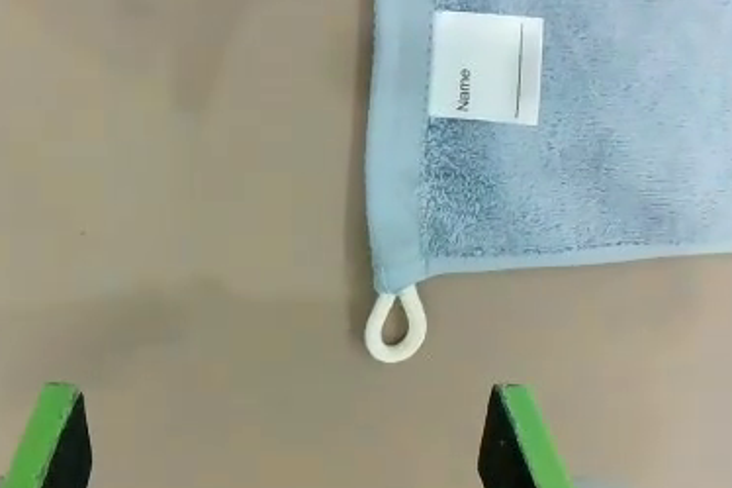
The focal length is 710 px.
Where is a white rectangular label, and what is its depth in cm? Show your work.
Position in the image: (490, 65)
Edges: (481, 120), (489, 14)
Span in the image = sqrt((489 - 481)**2 + (120 - 14)**2) = 106 px
True span ~ 3.2 cm
Distance = focal length * true span / span in the image = 710 * 3.2 / 106 = 21.4 cm
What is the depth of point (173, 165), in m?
0.206
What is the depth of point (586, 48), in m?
0.205
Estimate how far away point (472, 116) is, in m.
0.208
